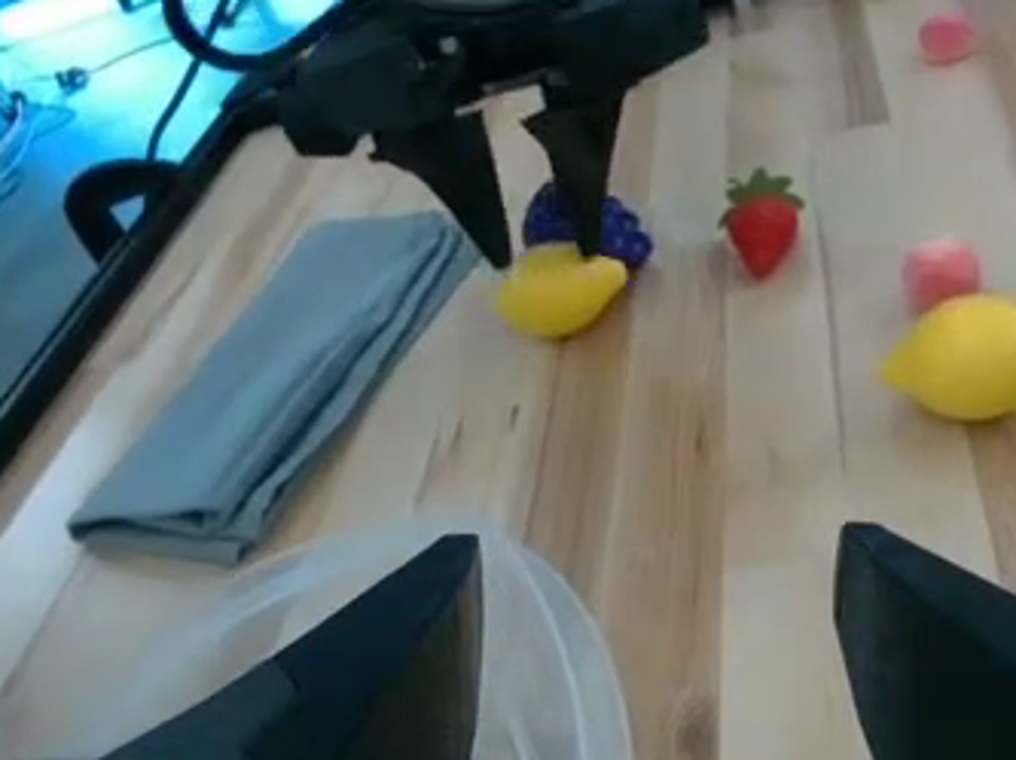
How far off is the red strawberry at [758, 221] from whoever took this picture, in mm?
Depth: 450 millimeters.

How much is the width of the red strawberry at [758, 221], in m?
roughly 0.035 meters

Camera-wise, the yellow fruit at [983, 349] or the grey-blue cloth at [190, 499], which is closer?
The yellow fruit, by the look of it.

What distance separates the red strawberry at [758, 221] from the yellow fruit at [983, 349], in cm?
The distance is about 14.2 centimeters.

